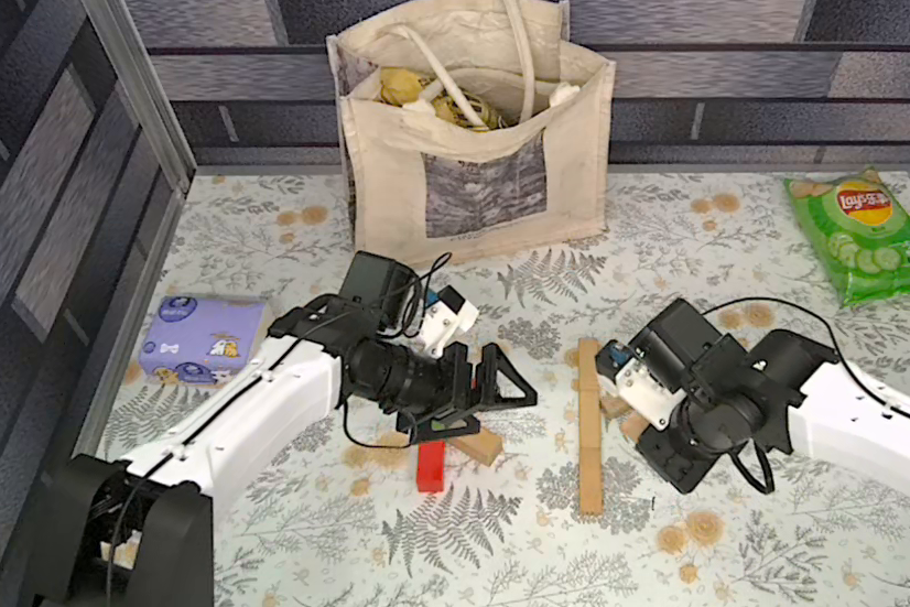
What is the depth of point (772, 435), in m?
0.592
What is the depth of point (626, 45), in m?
1.110
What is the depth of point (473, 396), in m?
0.745
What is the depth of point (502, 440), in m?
0.951
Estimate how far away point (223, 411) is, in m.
0.532
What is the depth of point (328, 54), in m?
0.964
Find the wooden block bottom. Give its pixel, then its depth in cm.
(588, 419), 96.5 cm
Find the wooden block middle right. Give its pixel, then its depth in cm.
(592, 461), 93.6 cm
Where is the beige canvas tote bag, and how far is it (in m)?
(468, 117), 0.958 m
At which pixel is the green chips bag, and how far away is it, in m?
(858, 229), 1.078 m
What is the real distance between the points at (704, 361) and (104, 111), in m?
0.866
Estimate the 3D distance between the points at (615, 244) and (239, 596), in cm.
64.8
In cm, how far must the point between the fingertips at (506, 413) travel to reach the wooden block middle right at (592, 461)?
16.2
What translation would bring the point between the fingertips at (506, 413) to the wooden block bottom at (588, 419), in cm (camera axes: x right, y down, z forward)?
9.7, 3.5, 13.2
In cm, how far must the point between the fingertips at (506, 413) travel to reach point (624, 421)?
20.0
